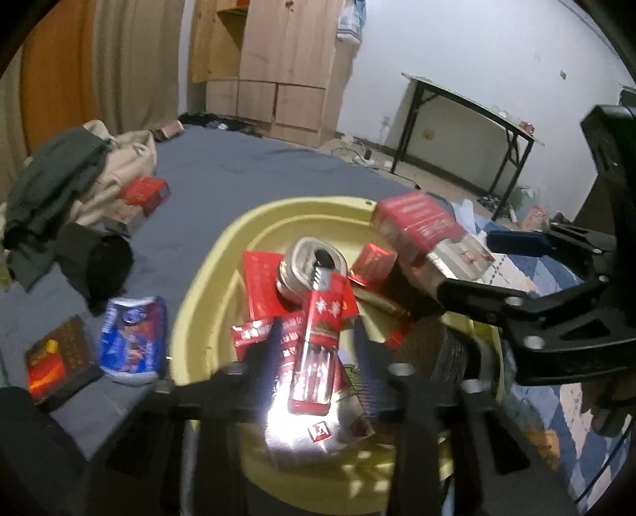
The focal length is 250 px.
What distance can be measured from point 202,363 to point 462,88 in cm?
214.9

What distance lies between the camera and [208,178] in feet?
1.04

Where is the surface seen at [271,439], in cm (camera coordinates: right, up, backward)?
(-2.1, -8.8, -9.6)

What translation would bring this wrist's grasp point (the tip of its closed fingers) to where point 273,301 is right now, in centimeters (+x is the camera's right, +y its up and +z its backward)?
(-2.6, 0.9, -2.5)

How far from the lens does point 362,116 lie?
177.1 cm

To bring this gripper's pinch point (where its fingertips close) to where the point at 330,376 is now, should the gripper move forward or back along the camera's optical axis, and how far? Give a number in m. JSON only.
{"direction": "back", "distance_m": 0.027}

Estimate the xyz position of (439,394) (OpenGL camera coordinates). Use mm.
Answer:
(40, -43, -63)

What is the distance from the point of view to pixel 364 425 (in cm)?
10.6

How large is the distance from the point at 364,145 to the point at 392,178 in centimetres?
55.1

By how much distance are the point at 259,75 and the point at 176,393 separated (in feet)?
6.53

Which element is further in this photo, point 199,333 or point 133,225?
point 133,225

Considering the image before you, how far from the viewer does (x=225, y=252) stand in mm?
194

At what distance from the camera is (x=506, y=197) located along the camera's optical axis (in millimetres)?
1274

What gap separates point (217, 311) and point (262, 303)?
4.5 cm

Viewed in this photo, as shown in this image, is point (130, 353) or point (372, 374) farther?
point (130, 353)

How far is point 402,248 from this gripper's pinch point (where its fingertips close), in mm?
82

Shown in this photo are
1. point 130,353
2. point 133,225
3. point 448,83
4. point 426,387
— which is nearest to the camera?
point 426,387

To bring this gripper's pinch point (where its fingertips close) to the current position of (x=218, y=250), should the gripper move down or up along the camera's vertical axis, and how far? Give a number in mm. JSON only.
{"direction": "up", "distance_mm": 43}

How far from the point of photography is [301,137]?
1.66 metres

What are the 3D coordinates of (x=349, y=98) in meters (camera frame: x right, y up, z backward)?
(0.297, 1.352, -1.699)

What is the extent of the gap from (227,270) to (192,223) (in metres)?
0.11

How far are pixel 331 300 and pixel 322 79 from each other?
1.74 m

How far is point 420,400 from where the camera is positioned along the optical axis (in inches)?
2.40

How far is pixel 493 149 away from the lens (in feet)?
4.75

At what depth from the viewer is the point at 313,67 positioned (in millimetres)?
1274

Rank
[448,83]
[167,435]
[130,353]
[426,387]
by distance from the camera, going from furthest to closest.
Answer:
[448,83] > [130,353] > [426,387] > [167,435]

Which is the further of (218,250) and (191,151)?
(191,151)
